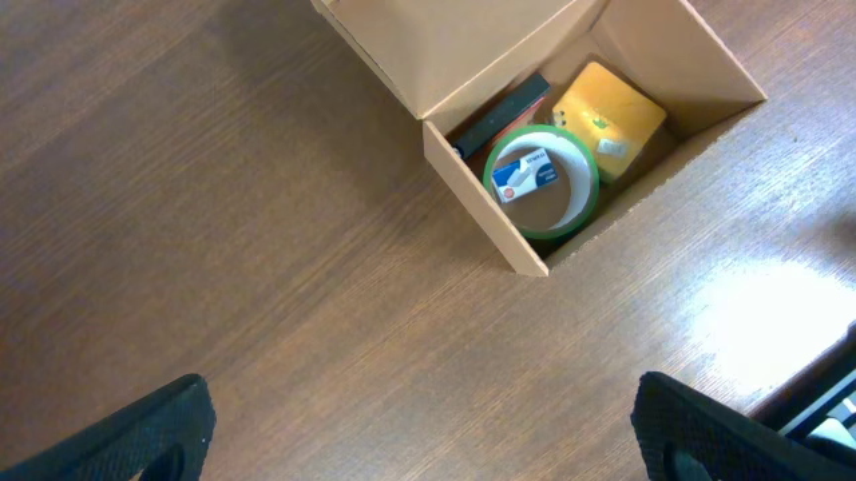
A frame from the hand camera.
Along the gripper's forward direction, how far do the fingertips have left to the box at (450, 51) (cm)? Number only.
Answer:
25.3
Is the yellow notepad at (605, 112) less than 80 cm from the gripper's fingertips?
Answer:
yes
sideways + vertical offset from gripper axis to the box at (450, 51)
Use cm. Number only. Positive means right and down.
Answer:
1.4, -5.9
If we only count the gripper's forward direction, how far is the green tape roll at (569, 152) from the fingertips (cm)? Number only.
Answer:
27.3
